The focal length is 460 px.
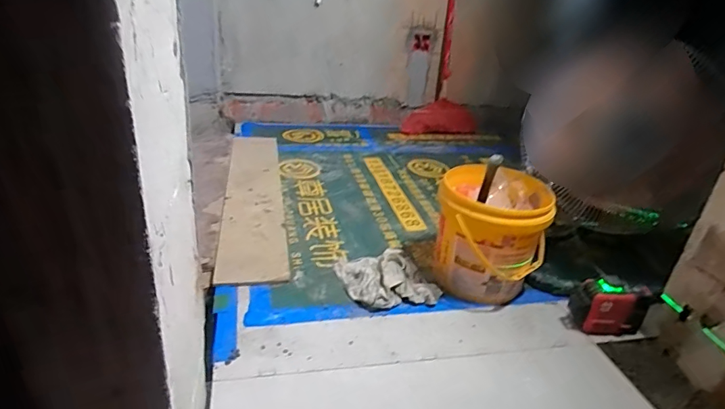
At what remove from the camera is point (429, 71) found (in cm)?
206.7

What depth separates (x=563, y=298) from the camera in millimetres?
1044

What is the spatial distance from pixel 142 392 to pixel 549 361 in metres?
0.709

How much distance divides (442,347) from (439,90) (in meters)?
1.478

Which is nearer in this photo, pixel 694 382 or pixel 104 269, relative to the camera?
pixel 104 269

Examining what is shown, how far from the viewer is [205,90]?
1.817m

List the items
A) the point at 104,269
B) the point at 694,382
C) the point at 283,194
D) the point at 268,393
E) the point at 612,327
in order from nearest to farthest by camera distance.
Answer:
1. the point at 104,269
2. the point at 268,393
3. the point at 694,382
4. the point at 612,327
5. the point at 283,194

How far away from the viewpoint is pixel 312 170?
1.589 m

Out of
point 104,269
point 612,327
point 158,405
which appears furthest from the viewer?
point 612,327

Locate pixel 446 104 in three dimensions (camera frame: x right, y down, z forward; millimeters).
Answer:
(376, -449, 2056)

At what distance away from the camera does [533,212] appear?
3.057ft

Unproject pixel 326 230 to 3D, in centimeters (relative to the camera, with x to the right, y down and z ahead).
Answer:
(-9.7, 7.1, 124.2)

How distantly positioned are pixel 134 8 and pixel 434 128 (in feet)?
5.919

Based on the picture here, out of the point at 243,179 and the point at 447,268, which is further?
the point at 243,179

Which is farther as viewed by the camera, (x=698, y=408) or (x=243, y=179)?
(x=243, y=179)

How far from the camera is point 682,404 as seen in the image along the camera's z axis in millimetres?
810

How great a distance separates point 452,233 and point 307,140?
1.040m

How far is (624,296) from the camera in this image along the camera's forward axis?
91.8 centimetres

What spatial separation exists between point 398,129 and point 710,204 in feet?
4.471

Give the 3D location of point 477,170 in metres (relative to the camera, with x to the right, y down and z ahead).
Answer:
(0.267, -0.080, 1.063)

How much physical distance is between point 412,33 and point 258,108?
2.461 feet

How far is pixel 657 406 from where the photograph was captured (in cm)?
79.8

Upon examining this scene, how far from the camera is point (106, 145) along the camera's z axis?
343mm
